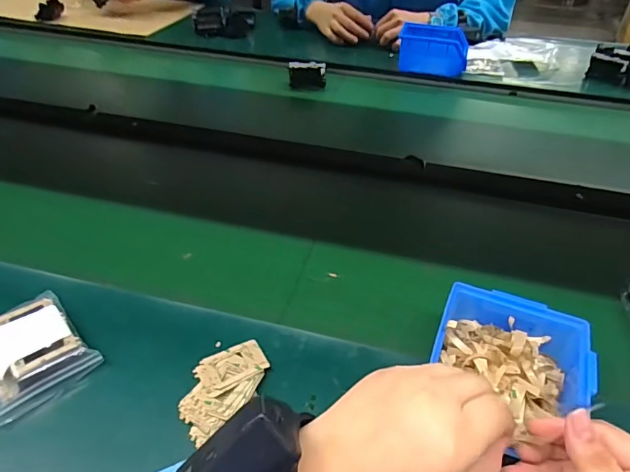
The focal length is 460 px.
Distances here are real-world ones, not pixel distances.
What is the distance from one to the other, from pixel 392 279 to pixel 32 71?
1.38m

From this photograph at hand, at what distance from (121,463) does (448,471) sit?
279mm

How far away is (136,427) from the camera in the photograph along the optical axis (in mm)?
400

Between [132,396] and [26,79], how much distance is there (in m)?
1.32

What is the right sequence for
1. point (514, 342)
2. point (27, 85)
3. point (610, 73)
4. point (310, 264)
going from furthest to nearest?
point (27, 85), point (610, 73), point (310, 264), point (514, 342)

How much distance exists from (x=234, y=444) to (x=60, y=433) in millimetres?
263

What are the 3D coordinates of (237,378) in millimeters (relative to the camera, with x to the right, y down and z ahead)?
(-69, 128, 418)

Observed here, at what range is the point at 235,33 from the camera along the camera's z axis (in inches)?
42.50

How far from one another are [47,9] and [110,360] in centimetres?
93.4

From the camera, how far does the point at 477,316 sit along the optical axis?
1.439ft

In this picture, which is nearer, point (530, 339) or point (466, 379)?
point (466, 379)

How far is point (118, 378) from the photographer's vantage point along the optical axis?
429mm

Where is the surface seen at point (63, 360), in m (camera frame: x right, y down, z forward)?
(-0.222, 0.111, 0.424)

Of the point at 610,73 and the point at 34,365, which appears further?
the point at 610,73

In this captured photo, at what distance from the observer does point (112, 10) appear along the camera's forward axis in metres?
1.11

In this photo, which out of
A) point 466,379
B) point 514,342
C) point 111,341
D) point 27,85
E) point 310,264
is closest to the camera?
point 466,379

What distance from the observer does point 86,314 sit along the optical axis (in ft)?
1.55

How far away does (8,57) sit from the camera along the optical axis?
1312mm

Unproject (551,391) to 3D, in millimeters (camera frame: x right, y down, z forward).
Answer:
(197, 130, 375)

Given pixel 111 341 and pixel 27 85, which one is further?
pixel 27 85

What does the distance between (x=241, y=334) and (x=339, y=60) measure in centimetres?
77.8

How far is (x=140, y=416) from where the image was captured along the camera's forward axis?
0.41 m

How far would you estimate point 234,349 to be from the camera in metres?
0.44
